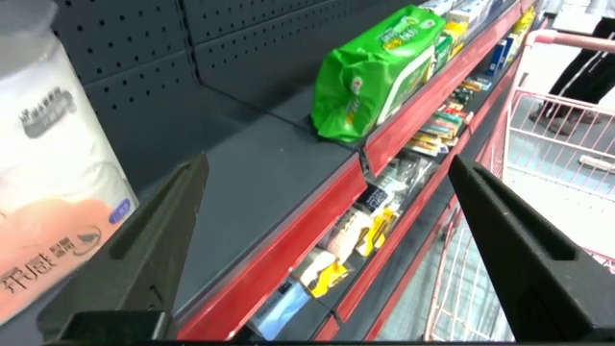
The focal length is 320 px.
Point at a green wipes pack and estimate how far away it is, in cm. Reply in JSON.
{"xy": [372, 70], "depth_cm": 30.1}
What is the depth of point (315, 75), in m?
0.510
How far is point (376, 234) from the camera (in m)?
0.740
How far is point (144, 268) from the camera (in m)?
0.079
